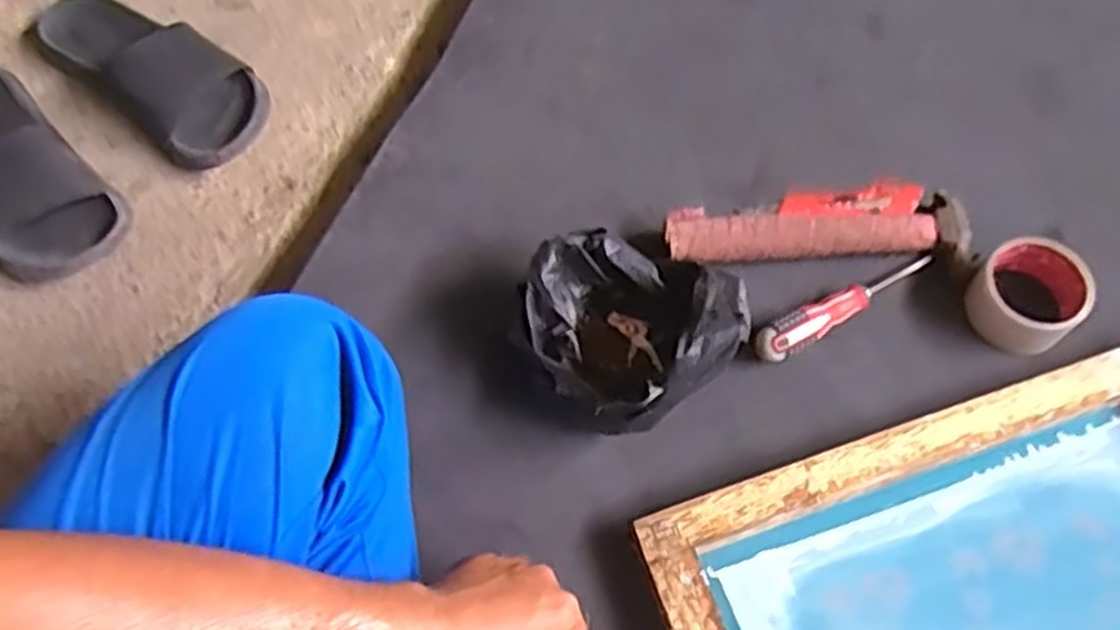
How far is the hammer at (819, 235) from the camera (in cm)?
75.5
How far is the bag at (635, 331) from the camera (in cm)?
66.2
